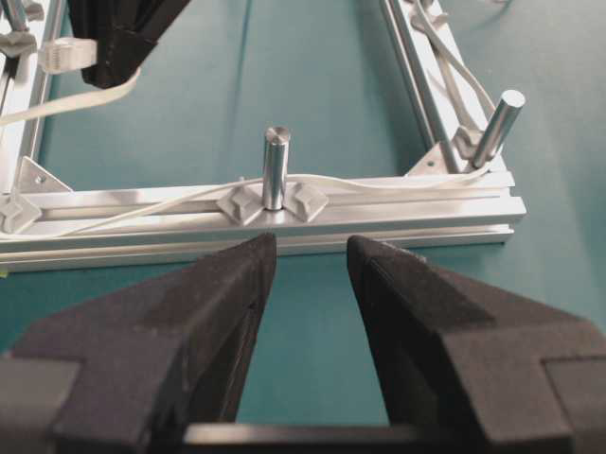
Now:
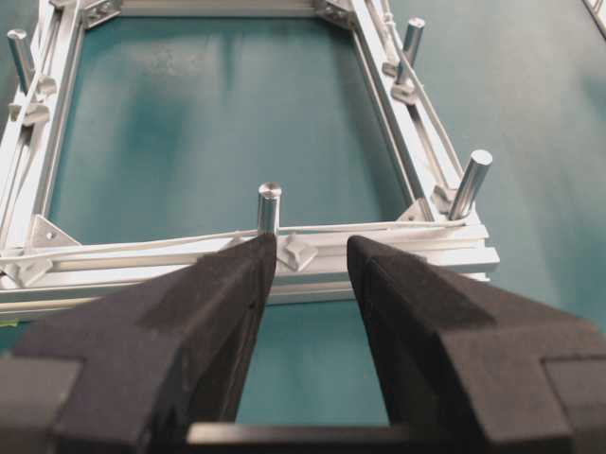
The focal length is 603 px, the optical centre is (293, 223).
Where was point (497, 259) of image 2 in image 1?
[524, 210]
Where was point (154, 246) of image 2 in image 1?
[151, 193]
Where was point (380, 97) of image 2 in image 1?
[397, 25]
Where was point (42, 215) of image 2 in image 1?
[30, 157]
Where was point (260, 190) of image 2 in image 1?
[267, 134]
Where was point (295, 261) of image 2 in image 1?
[305, 211]
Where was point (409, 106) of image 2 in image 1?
[430, 37]
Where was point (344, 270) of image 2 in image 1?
[357, 222]
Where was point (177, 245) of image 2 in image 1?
[176, 192]
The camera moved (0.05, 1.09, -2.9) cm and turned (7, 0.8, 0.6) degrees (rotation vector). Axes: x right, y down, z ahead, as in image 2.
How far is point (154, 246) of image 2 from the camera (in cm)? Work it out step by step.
Same point in image 1: (151, 193)
Lens distortion: small
With the camera's turn undone = (151, 193) rotated by (-7, -0.8, -0.6) degrees = (142, 268)
Parallax in y = 268 - 246 = 22 px
Pixels from centre = 268 - 223 = 45 px
Depth = (focal length * move down - pixels from centre * move ahead) / parallax = (603 * 1.09 - 45 * (-2.9)) / 22 = (657.27 - (-130.5)) / 22 = 787.77 / 22 = 35.8 cm
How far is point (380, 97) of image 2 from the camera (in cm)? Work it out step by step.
Same point in image 1: (397, 25)
Lens distortion: small
With the camera's turn undone = (397, 25) rotated by (-7, -0.8, -0.6) degrees = (384, 103)
Parallax in y = 103 - 97 = 6 px, too small to triangulate
Depth by eye: about 49.0 cm
